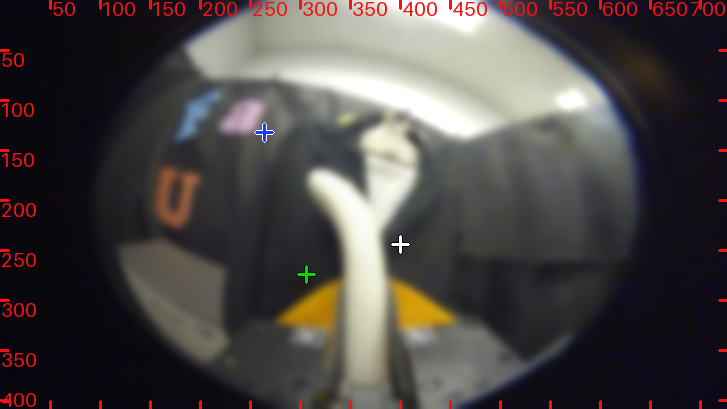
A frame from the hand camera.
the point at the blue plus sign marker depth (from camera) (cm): 63.4
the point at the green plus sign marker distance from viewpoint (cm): 22.8
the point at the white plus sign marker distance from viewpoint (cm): 28.0
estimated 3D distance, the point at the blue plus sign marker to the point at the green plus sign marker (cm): 72.0
